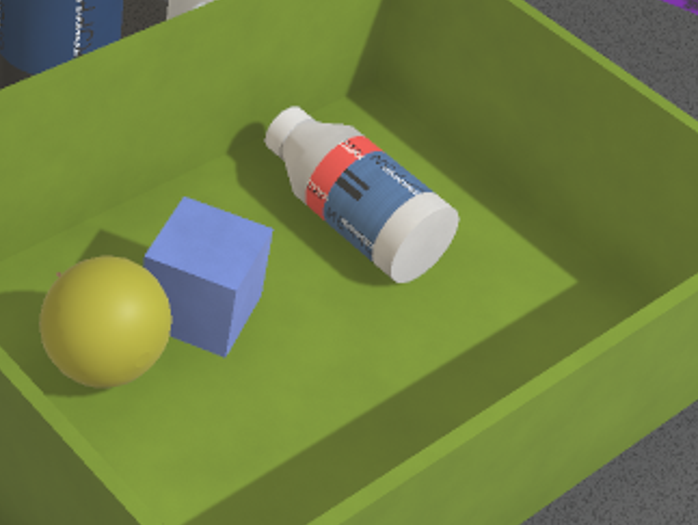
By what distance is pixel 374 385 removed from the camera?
88.4 cm

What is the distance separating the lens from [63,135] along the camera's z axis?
2.867ft

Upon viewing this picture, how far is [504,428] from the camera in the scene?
0.74m

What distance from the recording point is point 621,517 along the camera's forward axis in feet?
2.80

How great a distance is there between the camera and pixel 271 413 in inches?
33.81

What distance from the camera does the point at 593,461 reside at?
33.79 inches

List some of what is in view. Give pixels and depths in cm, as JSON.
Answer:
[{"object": "block", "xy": [210, 273], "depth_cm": 85.0}]

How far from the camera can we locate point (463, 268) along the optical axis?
37.73 inches

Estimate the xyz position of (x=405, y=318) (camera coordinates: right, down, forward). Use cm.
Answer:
(3.1, 3.1, 92.3)

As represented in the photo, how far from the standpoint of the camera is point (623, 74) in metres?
0.92
